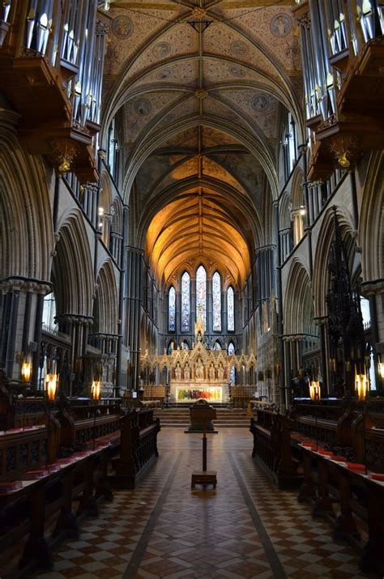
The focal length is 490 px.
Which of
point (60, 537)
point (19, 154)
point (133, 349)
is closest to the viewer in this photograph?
point (60, 537)

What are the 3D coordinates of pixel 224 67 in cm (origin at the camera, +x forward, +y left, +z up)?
(2181, -147, 995)

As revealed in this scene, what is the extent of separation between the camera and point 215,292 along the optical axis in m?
51.0

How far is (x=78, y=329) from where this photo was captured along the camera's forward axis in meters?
17.6

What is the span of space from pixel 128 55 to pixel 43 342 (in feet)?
40.1

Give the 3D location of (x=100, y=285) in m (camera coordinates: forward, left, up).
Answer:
(22.98, 4.30, 0.19)

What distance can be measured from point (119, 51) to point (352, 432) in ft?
61.9

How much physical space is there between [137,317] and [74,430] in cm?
2397

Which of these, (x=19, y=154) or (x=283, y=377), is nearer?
(x=19, y=154)

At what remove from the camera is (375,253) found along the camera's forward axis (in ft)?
41.6

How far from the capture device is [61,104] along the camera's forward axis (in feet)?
35.1

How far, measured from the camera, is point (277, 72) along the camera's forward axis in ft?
65.5

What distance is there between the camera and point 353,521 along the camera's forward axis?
488cm

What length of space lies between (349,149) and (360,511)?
880 centimetres

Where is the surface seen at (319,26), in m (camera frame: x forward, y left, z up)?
(13.57, -3.56, 7.34)

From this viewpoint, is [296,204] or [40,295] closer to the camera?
[40,295]

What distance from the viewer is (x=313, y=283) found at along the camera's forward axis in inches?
723

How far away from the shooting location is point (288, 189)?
23.5 meters

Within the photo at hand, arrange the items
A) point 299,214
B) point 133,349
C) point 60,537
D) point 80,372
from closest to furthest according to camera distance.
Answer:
point 60,537, point 80,372, point 299,214, point 133,349

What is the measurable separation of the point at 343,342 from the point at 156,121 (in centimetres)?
1703

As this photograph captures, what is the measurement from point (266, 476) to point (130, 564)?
4819mm

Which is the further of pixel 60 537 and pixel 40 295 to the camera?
pixel 40 295

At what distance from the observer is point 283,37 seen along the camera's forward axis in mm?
19375
